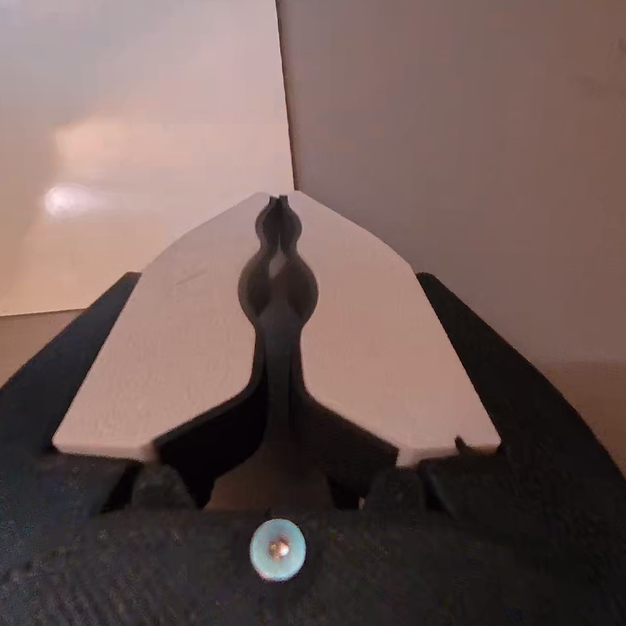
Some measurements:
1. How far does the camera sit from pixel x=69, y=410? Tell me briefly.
About 6.9 centimeters from the camera.
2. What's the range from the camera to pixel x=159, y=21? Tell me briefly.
It's roughly 13.7 centimeters from the lens.
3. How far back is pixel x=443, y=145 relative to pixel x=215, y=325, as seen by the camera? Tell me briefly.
My estimate is 6.4 centimeters.
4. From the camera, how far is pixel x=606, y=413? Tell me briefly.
Roughly 15.5 centimeters from the viewpoint.
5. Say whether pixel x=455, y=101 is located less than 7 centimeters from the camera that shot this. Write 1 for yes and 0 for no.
0
